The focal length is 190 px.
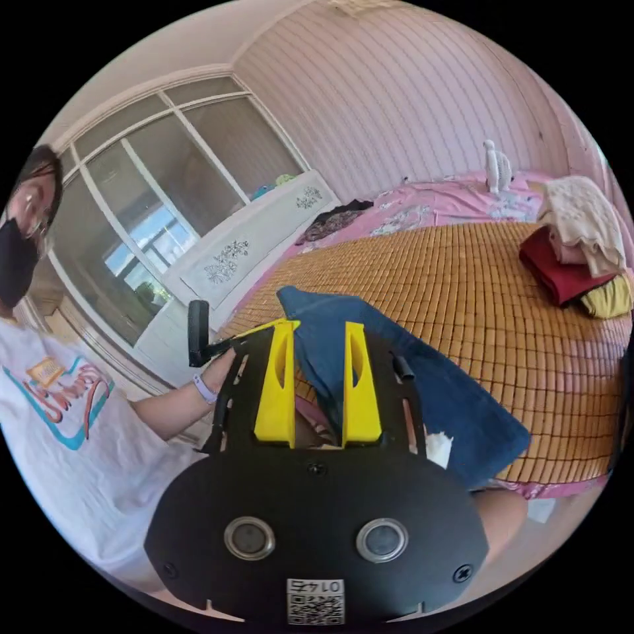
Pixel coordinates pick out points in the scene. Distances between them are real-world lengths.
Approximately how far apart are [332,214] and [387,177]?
76.1cm

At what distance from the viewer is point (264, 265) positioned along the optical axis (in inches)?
55.62

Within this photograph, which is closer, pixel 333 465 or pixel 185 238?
pixel 333 465

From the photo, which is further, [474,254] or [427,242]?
[427,242]

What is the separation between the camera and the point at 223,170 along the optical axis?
3.676 feet

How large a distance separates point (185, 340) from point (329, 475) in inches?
58.99

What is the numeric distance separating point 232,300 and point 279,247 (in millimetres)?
595

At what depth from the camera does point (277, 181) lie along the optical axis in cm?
155.3

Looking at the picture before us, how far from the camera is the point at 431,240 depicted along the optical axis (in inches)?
23.25

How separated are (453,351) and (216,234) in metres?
1.50

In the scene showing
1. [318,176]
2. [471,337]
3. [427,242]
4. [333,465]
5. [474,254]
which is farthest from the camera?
[318,176]

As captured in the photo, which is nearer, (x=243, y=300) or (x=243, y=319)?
(x=243, y=319)

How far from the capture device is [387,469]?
0.04 m

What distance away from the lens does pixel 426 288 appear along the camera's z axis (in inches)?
18.44

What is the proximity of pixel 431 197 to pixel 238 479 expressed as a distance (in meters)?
1.38

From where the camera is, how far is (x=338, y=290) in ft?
2.27

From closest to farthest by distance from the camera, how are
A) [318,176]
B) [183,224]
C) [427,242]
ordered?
[427,242]
[183,224]
[318,176]

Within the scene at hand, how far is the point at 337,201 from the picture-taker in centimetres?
186.2

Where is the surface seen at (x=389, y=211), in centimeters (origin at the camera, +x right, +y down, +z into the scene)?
(46.5, -72.4, 103.2)

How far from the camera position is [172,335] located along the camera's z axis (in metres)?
1.11

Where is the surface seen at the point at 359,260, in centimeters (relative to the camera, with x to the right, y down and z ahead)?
(17.9, -26.9, 76.6)

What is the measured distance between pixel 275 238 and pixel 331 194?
983mm

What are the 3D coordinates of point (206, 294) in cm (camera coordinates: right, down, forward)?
(-78.6, -20.0, 115.6)
